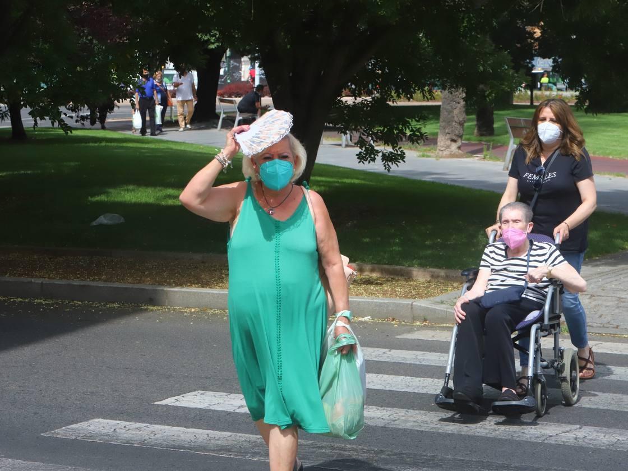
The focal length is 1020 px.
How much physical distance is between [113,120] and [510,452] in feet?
125

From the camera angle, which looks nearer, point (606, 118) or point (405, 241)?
point (405, 241)

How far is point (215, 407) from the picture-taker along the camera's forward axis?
638 centimetres

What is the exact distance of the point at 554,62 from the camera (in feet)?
49.8

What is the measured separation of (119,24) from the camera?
32.2 m

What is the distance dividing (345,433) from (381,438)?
1484 millimetres

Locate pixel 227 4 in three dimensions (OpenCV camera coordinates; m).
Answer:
(-1.00, -2.65, 11.68)

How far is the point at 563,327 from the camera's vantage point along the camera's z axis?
353 inches

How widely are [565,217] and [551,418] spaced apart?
1.37 meters

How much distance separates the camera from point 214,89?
116ft

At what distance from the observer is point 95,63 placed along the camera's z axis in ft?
40.1

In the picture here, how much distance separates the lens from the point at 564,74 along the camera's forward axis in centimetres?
1460

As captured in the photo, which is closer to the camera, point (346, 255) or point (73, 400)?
point (73, 400)

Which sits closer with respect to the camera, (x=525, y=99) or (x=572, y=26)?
(x=572, y=26)

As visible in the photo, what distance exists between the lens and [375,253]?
37.8 ft

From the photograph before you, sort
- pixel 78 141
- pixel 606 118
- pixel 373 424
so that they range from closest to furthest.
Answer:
pixel 373 424, pixel 78 141, pixel 606 118

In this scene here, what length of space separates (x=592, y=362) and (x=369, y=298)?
279 cm

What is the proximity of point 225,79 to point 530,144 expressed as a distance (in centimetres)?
6493

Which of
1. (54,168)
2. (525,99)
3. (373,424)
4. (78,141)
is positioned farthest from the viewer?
(525,99)

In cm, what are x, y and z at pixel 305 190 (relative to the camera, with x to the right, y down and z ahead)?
(-4, -20, 449)

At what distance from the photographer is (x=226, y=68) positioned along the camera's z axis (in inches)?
2884

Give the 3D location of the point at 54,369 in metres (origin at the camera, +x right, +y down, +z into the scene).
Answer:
(-1.90, 0.98, 7.41)

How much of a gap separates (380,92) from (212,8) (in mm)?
3608
